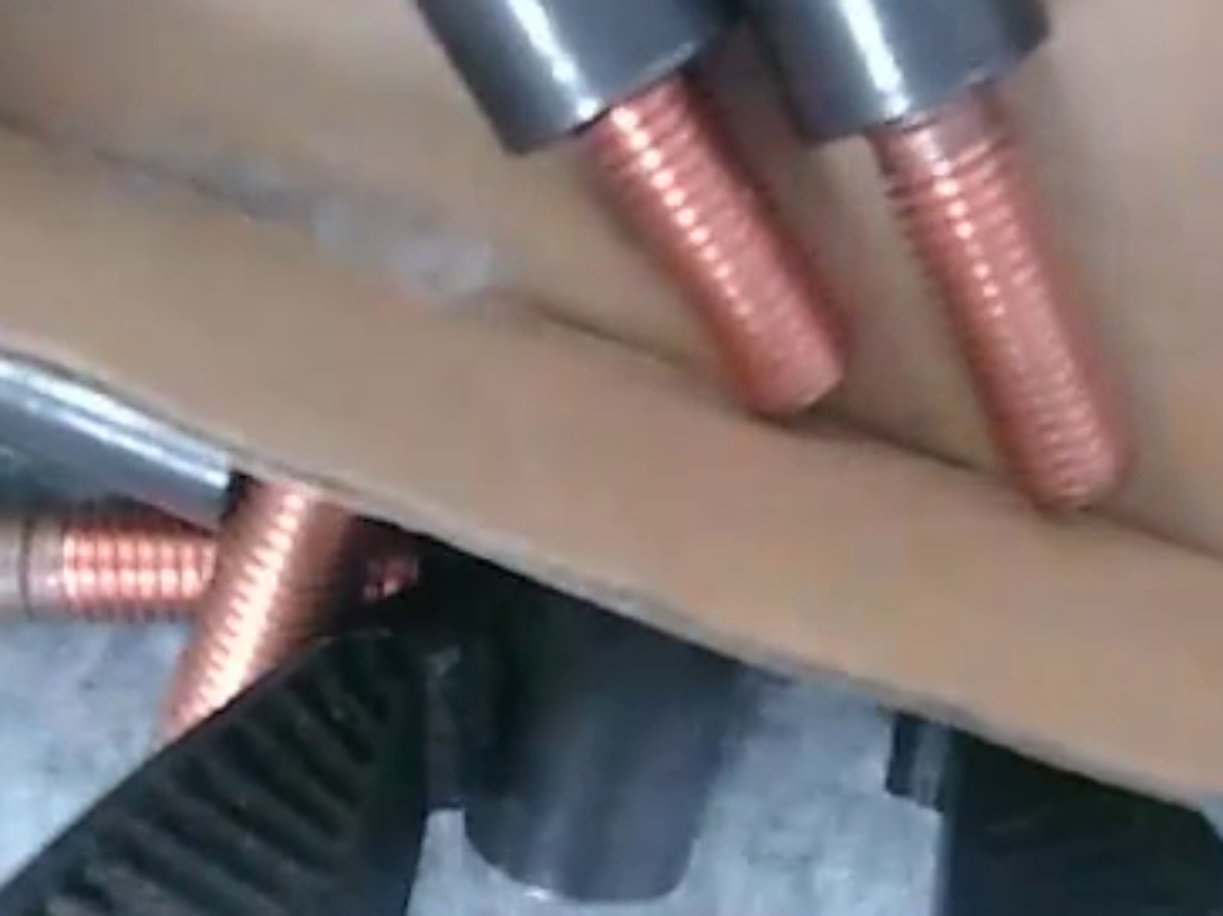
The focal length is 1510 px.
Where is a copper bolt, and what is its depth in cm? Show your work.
Position in the image: (951, 163)
Endpoints: (931, 114), (1084, 506)
Size in the image = √((1084 − 931)² + (506 − 114)²) = 421 px
True size ≈ 3.1 cm
Distance = focal length × true size / size in the image = 1510 × 3.1 / 421 = 11.1 cm
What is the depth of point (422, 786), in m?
0.11
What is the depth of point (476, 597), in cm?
11.7
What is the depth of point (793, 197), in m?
0.12
